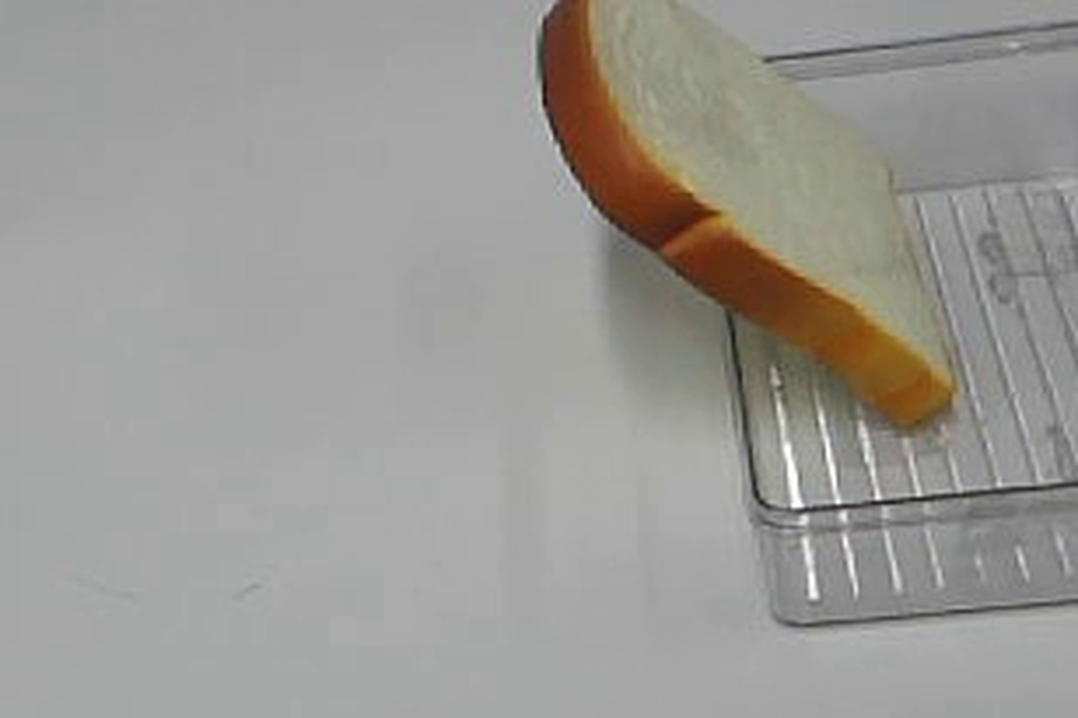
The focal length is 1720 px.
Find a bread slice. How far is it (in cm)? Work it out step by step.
Location: (705, 155)
Edges: (540, 31), (944, 332)
Span in the image = √((944 - 540)² + (332 - 31)²) = 504 px
True span ≈ 14.0 cm
Distance from the camera = focal length · true span / span in the image = 1720 · 14.0 / 504 = 47.8 cm
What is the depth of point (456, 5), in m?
0.647
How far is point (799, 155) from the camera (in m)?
0.481
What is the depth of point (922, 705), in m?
0.428
